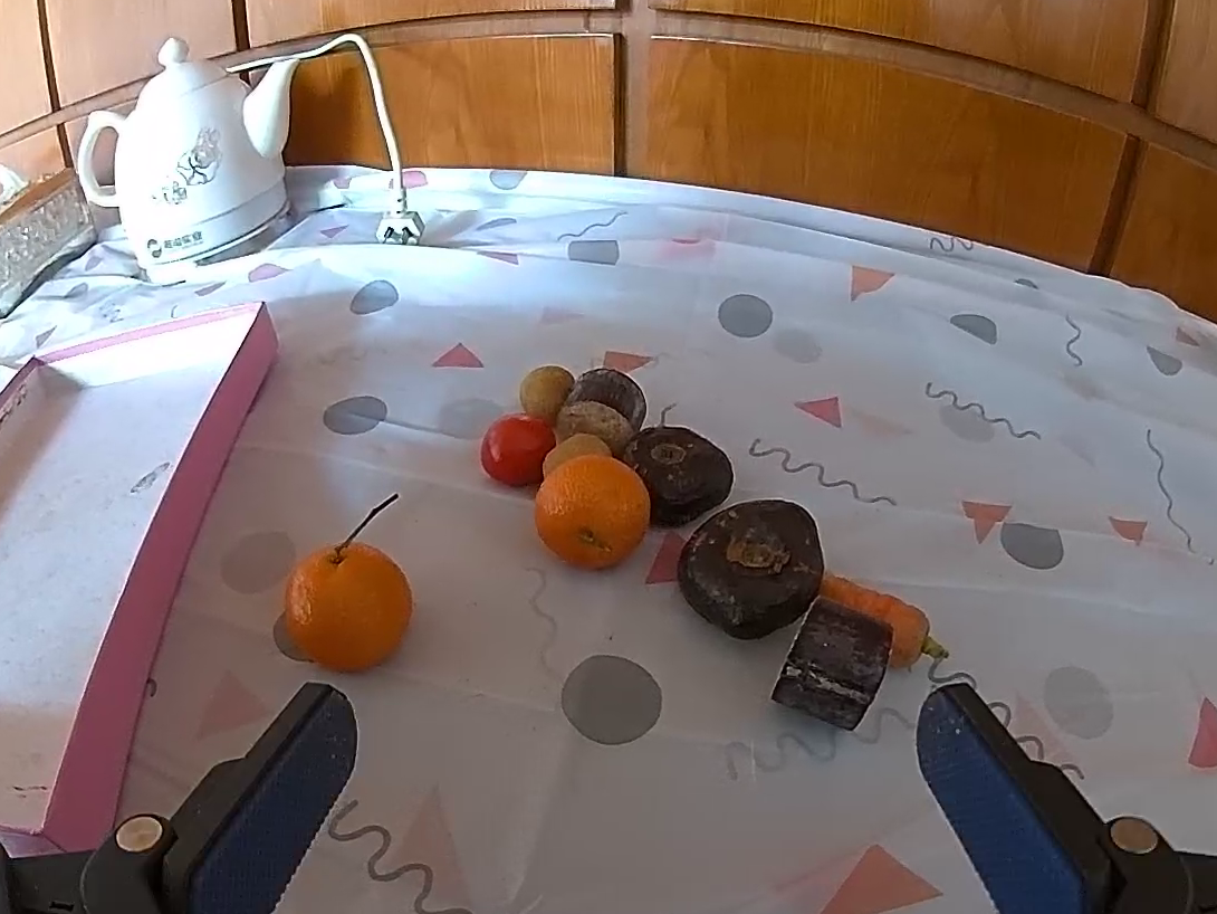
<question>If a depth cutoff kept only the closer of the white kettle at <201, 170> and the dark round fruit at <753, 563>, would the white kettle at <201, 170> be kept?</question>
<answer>no</answer>
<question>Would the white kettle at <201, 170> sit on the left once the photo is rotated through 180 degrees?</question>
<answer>no</answer>
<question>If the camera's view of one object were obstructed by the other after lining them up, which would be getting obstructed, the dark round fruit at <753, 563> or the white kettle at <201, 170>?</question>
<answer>the white kettle</answer>
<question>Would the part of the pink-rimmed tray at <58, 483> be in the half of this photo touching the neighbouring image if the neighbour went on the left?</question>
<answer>yes</answer>
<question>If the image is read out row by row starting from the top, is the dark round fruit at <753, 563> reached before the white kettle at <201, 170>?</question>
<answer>no</answer>
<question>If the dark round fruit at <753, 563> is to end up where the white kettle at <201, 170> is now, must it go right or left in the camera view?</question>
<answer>left</answer>
